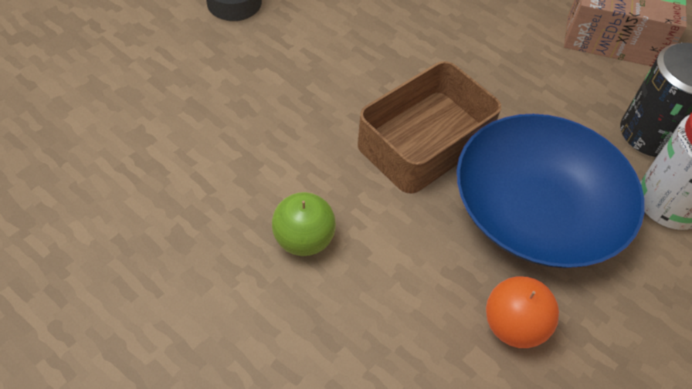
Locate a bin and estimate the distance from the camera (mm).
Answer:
[425, 125], 762 mm

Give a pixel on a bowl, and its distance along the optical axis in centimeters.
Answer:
[550,191], 71.7 centimeters

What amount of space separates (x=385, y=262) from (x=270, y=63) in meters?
0.297

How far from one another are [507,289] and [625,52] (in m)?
0.403

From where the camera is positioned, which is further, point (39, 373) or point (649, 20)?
point (649, 20)

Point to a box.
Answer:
[625,28]

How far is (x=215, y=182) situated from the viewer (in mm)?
709

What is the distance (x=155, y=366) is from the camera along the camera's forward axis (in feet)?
1.952

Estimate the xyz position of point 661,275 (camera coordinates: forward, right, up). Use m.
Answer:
(0.669, 0.312, -0.081)

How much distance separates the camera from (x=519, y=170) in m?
0.729

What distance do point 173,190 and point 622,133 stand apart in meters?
0.500

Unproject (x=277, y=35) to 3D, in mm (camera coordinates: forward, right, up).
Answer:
(839, -85, 197)

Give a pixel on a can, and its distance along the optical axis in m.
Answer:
(660, 101), 0.693 m

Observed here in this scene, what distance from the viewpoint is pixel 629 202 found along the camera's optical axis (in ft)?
2.229

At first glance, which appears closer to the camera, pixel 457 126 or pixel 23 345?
pixel 23 345

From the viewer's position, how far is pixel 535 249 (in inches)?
26.41

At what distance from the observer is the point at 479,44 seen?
84.6 cm

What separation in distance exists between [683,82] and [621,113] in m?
0.124

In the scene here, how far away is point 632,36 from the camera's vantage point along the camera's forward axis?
0.809m

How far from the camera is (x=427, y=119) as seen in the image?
0.768 meters

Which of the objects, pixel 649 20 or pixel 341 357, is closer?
pixel 341 357
